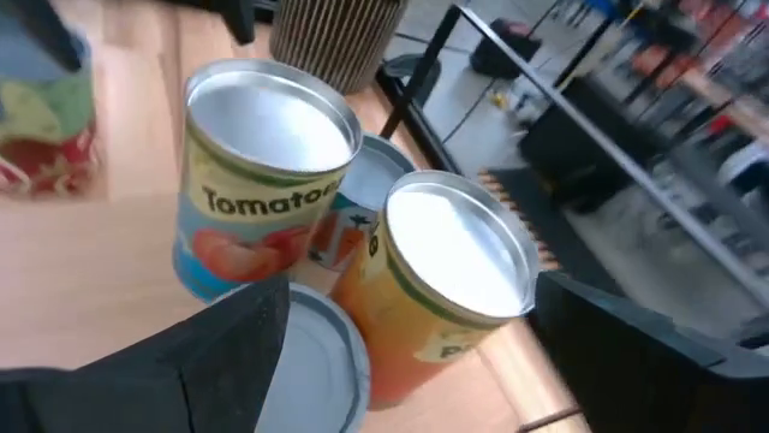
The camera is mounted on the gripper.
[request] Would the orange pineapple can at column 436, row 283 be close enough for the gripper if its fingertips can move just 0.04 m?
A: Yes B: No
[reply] A
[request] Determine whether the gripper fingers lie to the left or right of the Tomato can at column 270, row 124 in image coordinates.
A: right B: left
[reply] A
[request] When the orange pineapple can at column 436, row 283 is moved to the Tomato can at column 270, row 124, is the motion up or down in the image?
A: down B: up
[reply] B
